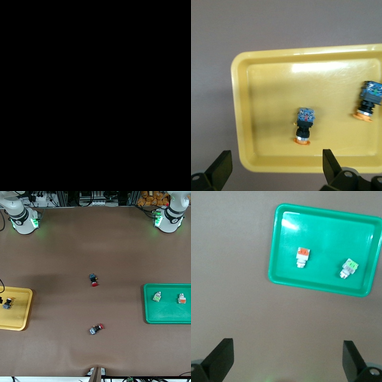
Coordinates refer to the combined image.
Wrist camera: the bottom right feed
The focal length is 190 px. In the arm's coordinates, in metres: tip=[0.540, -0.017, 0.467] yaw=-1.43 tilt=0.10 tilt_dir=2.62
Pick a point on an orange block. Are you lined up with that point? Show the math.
Orange block: at (303, 257)
Going straight down, the gripper lands at: (305, 276)
Offset right in the image ≈ -0.005 m
Offset up in the image ≈ 0.064 m
Image right, in the arm's axes = (cos(yaw), sin(yaw)) = (cos(-1.43), sin(-1.43)) = (0.140, -0.990)
Image up, in the arm's axes = (-sin(yaw), cos(yaw)) = (0.990, 0.140)
Move = offset right * image right + offset up * image up = -0.005 * (0.140, -0.990) + 0.064 * (0.990, 0.140) = (0.063, 0.014) m
Goal = tip + move = (0.540, -0.017) + (0.063, 0.014) = (0.603, -0.003) m
Length of the move = sqrt(0.063^2 + 0.014^2) = 0.065 m
Lined up (within 0.02 m)? 0.065 >= 0.02, so no
